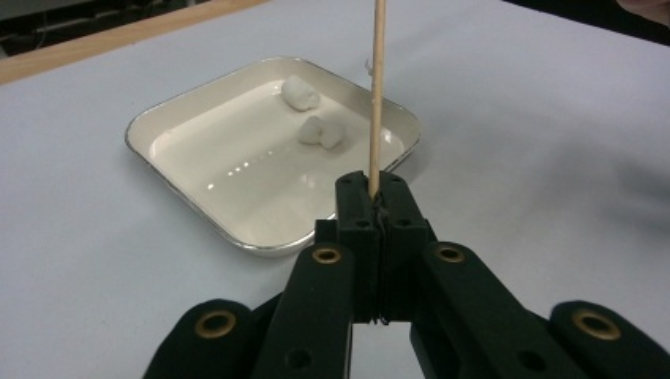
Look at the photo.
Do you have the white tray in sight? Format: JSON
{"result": true}
